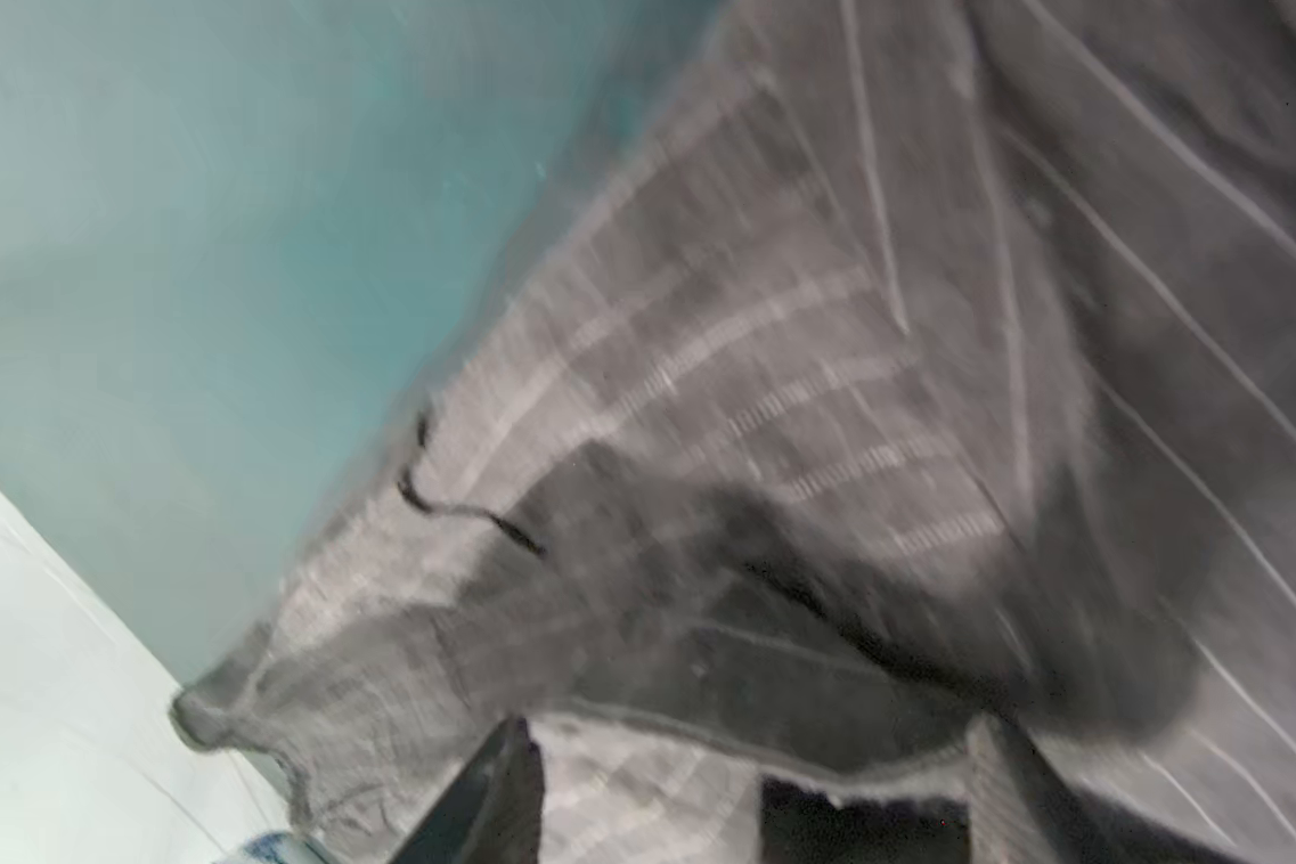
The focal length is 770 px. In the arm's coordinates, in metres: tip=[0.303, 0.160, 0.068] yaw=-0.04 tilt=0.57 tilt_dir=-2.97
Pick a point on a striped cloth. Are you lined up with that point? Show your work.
Striped cloth: at (1162, 336)
Where the gripper would land: (826, 585)
Error right in the image ≈ 0.031 m
Error up in the image ≈ 0.048 m
Image right, in the arm's axes = (cos(yaw), sin(yaw)) = (cos(-0.04), sin(-0.04)) = (0.999, -0.040)
Image up, in the arm's axes = (-sin(yaw), cos(yaw)) = (0.040, 0.999)
Move = error right × image right + error up × image up = 0.031 × (0.999, -0.040) + 0.048 × (0.040, 0.999) = (0.033, 0.047) m
Goal = tip + move = (0.303, 0.160) + (0.033, 0.047) = (0.336, 0.207) m
Distance to move = √(0.033² + 0.047²) = 0.057 m
Lined up (within 0.02 m)? 0.057 ≥ 0.02, so no
